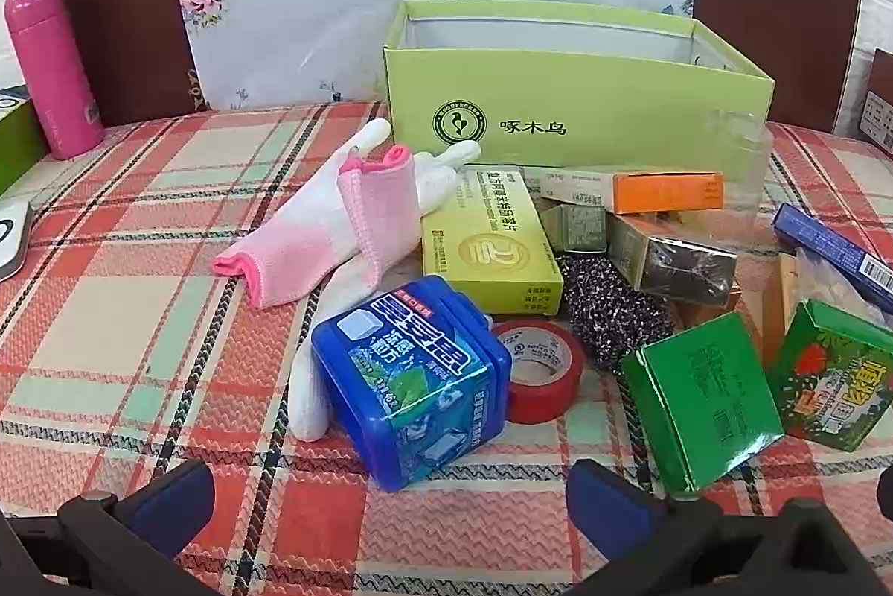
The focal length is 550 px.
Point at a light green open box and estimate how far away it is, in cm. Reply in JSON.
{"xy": [568, 101], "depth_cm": 33.8}
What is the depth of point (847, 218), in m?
0.326
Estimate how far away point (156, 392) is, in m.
0.257
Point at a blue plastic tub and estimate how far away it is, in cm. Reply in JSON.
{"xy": [412, 381], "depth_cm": 18.4}
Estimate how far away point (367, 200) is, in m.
0.228
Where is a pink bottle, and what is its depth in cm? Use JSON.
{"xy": [55, 68], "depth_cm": 43.3}
